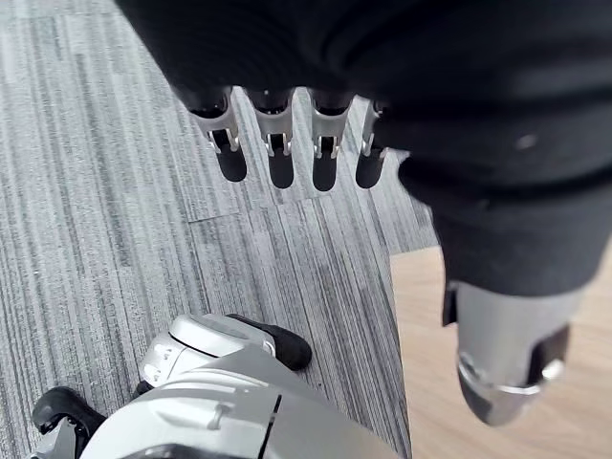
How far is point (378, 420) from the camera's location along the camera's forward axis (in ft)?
1.955

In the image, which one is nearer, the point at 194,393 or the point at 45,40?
the point at 194,393

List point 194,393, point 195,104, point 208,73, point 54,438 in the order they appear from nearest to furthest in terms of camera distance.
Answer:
point 208,73
point 195,104
point 194,393
point 54,438

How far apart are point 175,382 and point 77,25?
74.7 centimetres

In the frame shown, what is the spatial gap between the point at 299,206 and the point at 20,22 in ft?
2.086

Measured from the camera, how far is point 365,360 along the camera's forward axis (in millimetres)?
611

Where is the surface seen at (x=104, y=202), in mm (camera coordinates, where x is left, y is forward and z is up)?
(381, 527, 64)

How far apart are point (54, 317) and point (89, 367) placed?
0.099 m

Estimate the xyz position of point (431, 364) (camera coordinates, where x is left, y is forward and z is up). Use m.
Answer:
(-0.198, 0.493, -0.215)

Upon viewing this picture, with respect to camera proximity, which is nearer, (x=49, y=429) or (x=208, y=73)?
(x=208, y=73)

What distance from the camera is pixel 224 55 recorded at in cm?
6.4

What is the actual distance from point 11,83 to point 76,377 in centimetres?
53.2

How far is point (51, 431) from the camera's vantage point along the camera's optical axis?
0.433m

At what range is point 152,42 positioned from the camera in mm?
64

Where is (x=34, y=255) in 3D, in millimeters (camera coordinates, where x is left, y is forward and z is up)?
(466, 481, -30)

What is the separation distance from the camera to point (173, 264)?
0.541 metres

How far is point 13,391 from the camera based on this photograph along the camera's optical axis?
44.2 cm

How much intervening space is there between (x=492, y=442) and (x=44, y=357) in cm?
67.5

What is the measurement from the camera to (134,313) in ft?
1.670

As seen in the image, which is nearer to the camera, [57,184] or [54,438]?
[54,438]

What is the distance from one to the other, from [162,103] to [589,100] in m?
0.694

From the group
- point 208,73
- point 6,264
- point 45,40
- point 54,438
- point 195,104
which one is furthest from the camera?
point 45,40

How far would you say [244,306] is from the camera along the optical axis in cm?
56.2
